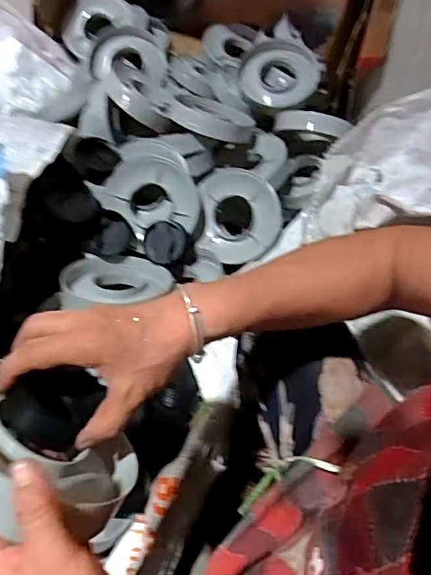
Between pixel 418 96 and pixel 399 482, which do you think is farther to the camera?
pixel 418 96

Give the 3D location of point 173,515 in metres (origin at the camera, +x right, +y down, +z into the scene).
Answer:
(-0.056, 0.306, 0.660)

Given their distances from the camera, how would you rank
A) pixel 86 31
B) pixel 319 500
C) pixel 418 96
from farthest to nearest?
1. pixel 86 31
2. pixel 418 96
3. pixel 319 500

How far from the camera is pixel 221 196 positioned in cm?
81.1

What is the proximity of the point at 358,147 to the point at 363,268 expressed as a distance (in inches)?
20.06

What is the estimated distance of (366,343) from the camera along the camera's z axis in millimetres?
623

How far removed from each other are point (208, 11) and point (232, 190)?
37.06 inches

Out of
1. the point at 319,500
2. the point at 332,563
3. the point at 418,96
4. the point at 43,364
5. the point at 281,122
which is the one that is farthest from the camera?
the point at 281,122

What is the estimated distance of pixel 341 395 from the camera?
0.493 meters

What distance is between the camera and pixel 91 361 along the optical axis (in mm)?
327

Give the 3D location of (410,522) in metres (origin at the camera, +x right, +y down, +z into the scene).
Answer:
(0.078, 0.094, 0.195)

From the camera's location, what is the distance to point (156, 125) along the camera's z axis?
0.881 meters

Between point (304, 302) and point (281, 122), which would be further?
point (281, 122)

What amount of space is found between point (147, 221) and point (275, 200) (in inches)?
8.94

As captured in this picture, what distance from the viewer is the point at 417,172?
79.3cm

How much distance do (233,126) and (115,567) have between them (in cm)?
68.6

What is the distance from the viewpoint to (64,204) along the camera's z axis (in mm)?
766

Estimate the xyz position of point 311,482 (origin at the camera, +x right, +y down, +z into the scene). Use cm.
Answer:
(9.3, 18.8, 46.9)

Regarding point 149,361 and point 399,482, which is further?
point 149,361

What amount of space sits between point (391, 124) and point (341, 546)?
2.340ft

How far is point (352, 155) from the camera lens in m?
0.828

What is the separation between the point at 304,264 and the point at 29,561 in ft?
0.873

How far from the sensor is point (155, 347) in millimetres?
336
